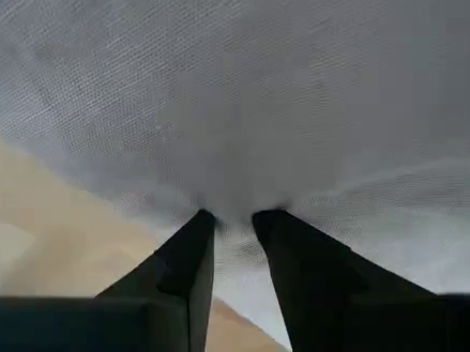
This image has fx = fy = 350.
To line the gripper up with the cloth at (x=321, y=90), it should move 1.6 cm to the right and 4.4 cm up.
